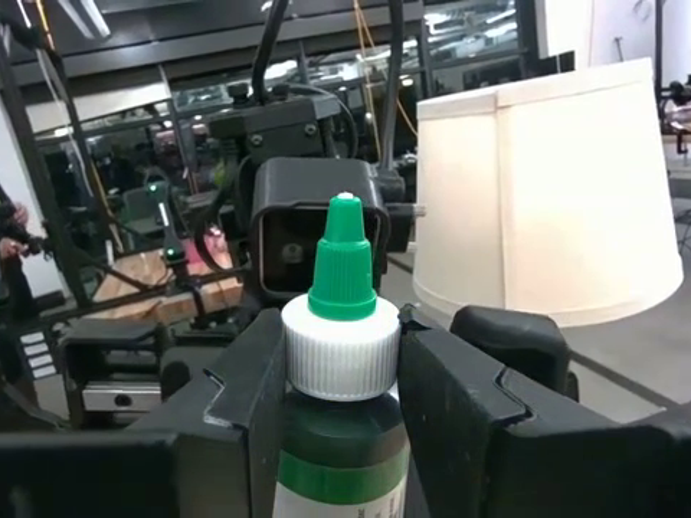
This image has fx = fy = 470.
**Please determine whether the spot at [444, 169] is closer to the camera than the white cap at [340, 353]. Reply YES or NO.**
NO

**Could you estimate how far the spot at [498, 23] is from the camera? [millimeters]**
4555 millimeters

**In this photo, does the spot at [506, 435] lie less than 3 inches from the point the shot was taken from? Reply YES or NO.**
YES

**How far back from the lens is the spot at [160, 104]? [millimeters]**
4102 millimeters

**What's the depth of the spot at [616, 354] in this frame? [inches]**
92.0 inches

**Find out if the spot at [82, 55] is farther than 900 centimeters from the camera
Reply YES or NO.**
NO

